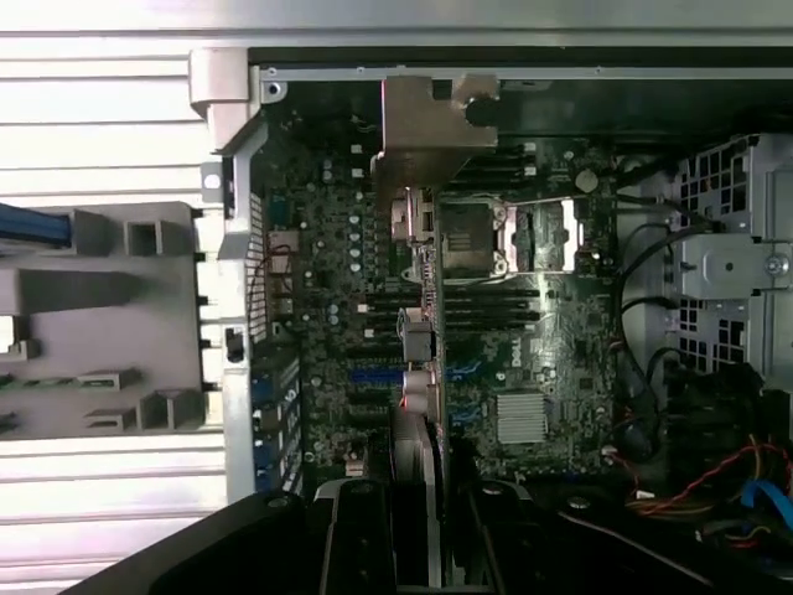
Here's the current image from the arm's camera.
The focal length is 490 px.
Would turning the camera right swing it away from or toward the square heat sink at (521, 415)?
toward
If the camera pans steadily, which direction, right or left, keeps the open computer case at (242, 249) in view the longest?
left
